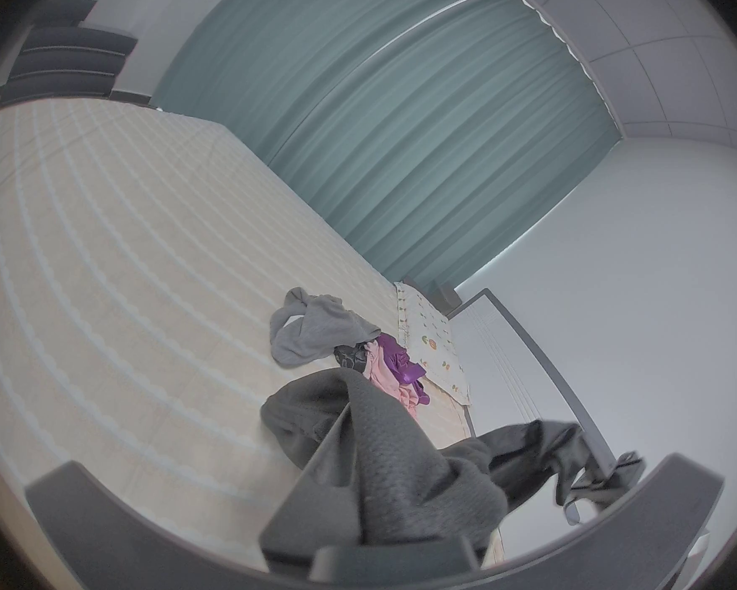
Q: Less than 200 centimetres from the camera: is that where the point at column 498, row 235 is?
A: Yes.
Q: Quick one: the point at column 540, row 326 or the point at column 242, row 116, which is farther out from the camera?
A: The point at column 242, row 116.
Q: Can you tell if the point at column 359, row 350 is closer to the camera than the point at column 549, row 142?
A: Yes.
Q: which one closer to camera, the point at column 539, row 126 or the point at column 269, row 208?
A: The point at column 269, row 208.
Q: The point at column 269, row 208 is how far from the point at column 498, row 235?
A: 157.8 centimetres.
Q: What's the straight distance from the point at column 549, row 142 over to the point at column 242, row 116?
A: 231.4 centimetres.
